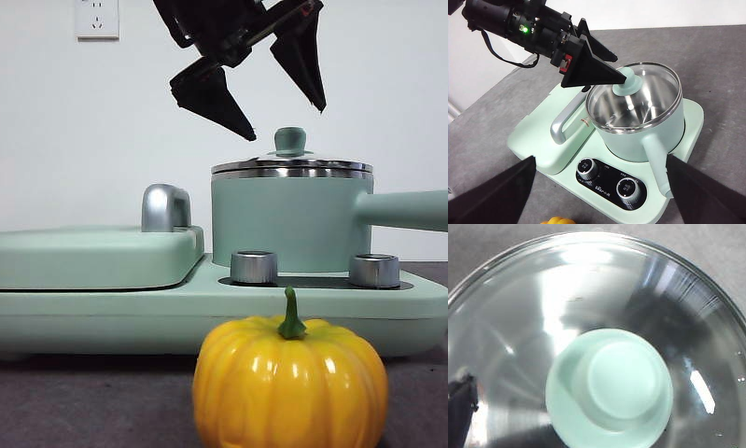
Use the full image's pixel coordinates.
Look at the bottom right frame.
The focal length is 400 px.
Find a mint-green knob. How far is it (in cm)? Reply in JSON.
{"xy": [611, 390], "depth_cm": 13.3}
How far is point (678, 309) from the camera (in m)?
0.197
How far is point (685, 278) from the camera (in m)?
0.199
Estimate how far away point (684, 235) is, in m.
0.384
